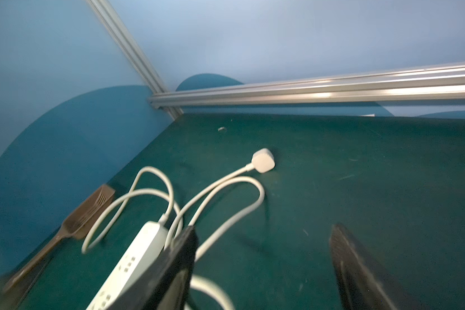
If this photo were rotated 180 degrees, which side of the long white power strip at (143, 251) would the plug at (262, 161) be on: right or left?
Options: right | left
left
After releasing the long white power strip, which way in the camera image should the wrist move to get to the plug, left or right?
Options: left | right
right
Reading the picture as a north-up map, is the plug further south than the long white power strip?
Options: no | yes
no
